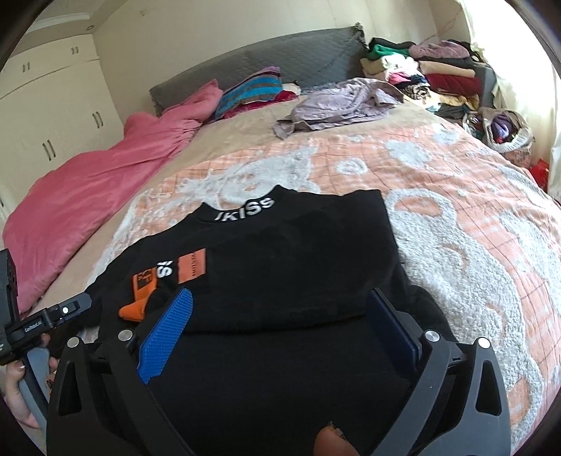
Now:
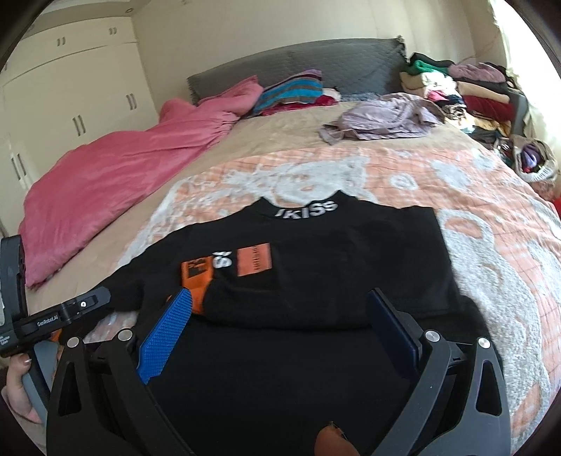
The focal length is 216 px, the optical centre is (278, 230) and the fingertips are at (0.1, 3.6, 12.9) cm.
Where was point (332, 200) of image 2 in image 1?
[269, 196]
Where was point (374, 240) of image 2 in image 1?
[308, 233]
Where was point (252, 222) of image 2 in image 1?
[193, 229]
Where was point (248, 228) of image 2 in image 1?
[190, 235]
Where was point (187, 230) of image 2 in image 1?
[139, 244]
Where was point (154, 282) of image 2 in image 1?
[111, 297]
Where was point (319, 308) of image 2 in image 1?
[246, 309]
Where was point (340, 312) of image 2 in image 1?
[268, 312]
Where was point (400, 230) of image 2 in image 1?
[338, 219]
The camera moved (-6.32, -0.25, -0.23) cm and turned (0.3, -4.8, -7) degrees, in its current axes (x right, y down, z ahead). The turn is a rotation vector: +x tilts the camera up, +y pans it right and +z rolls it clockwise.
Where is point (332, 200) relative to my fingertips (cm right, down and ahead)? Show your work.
Same point in image 1: (269, 196)
Lens distortion: small
Corrected for the turn = (269, 196) rotated by (-0.3, 4.8, 7) degrees = (291, 197)
Disparity in x = 291 - 332 = -41 px
Pixels from centre = 291 - 278 = 13 px
Depth = (focal length · move right - pixels from centre · move ahead) / disparity = (216 · (-6.32) - 13 · (-0.23)) / (-41) = (-1365.12 - (-2.99)) / (-41) = -1362.13 / (-41) = 33.2 cm
Right of the camera ≈ 8.5 cm
Down from the camera ≈ -4.8 cm
From the fingertips = (right, down, depth) - fingertips = (8.5, -4.8, 33.2) - (0.1, 3.6, 12.9) = (8.4, -8.4, 20.3) cm
Would closing now pinch that exact spot? no
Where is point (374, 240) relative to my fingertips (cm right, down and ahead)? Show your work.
Same point in image 1: (308, 233)
Lens distortion: too large to triangulate
Depth by eye ≈ 24.4 cm
Right of the camera ≈ 11.7 cm
Down from the camera ≈ 1.2 cm
From the fingertips = (right, down, depth) - fingertips = (11.7, 1.2, 24.4) - (0.1, 3.6, 12.9) = (11.6, -2.4, 11.5) cm
Would closing now pinch that exact spot? no
